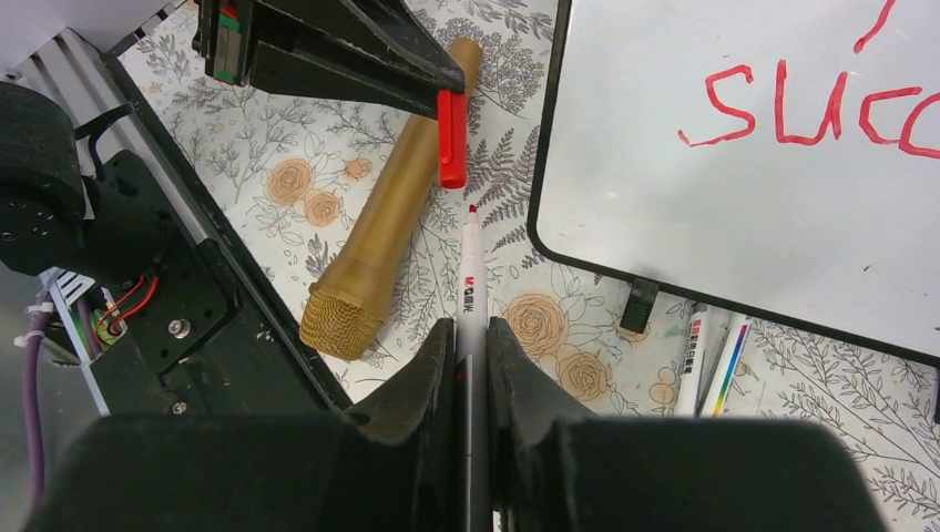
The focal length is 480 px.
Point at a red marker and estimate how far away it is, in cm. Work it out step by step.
Location: (451, 102)
Edge pixels: (452, 92), (452, 188)
Size in the image = 188 - 92 = 96 px
Physical size ≈ 4.0 cm
Distance = focal length × physical size / size in the image = 480 × 4.0 / 96 = 20.0 cm
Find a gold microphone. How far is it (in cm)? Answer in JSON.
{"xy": [350, 293], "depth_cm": 27.3}
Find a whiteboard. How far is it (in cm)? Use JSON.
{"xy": [782, 222], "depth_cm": 21.9}
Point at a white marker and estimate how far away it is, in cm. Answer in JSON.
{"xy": [729, 357], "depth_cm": 24.9}
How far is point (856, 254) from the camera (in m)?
0.213
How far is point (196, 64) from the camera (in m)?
0.431
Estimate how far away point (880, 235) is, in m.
0.206
